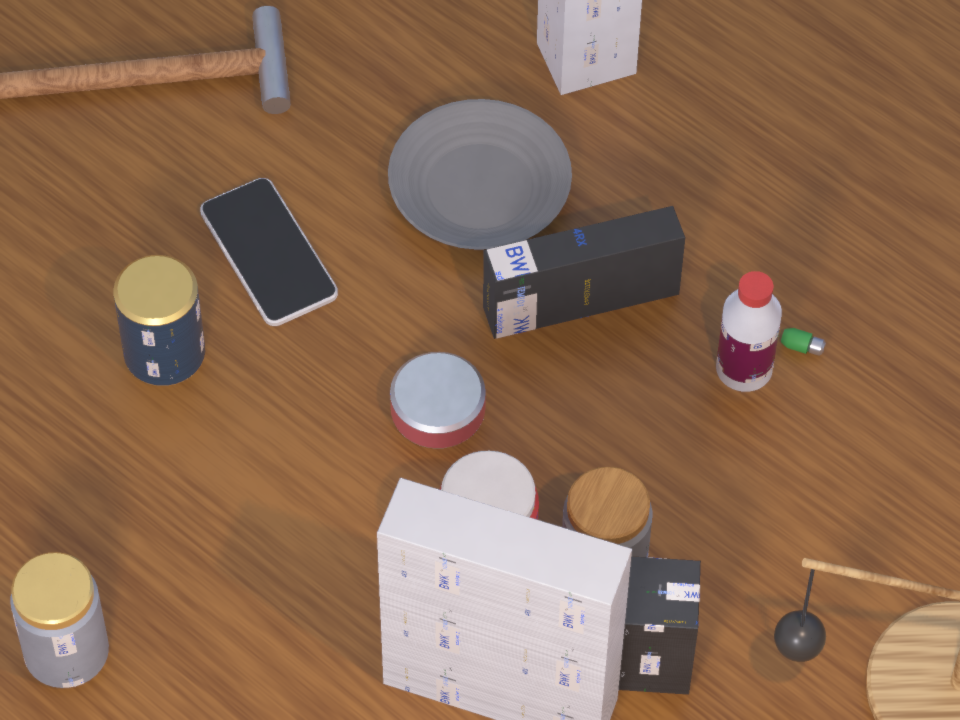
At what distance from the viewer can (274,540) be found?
282.1 centimetres

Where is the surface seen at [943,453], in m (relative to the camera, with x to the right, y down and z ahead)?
(0.414, 0.083, 2.872)

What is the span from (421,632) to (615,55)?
2.242 feet

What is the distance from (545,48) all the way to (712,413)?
422 millimetres

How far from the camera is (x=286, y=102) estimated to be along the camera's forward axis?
305.3 cm

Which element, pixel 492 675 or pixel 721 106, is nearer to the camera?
pixel 492 675

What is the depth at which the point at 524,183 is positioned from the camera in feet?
9.909

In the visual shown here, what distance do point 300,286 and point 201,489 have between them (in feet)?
0.739

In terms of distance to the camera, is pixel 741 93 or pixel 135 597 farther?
pixel 741 93

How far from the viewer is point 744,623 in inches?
109.49

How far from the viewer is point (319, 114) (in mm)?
3066

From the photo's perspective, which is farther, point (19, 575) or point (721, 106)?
point (721, 106)

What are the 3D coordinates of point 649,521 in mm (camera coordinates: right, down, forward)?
(145, 138, 2745)

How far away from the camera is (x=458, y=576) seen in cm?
253.6

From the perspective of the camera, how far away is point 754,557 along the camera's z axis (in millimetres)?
2815

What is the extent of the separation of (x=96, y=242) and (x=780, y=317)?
0.643 m

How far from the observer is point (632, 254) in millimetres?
2879
